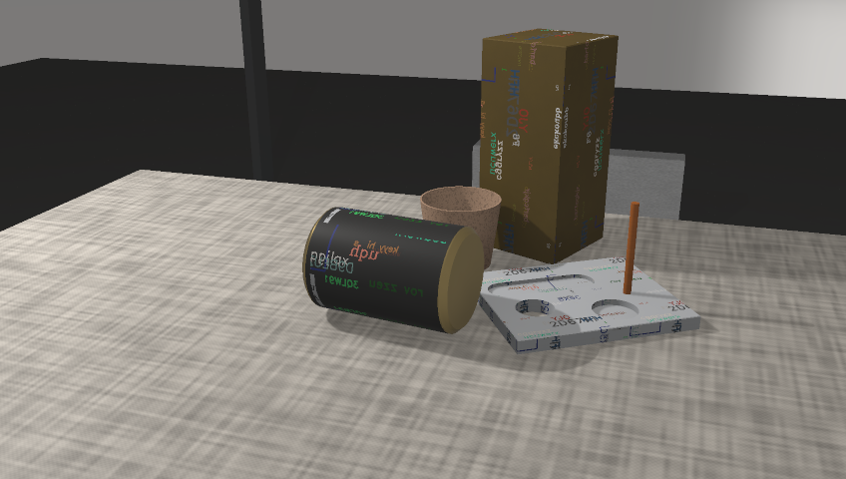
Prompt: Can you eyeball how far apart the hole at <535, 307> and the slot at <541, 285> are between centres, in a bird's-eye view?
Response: 4 cm

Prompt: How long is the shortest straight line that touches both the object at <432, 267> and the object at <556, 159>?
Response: 10 cm

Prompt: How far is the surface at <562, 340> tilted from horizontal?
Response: 89 degrees

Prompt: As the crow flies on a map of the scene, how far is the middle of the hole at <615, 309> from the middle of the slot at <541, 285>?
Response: 6 cm

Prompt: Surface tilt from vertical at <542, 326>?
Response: 90 degrees

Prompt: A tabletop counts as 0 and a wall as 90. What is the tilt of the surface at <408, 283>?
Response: 78 degrees

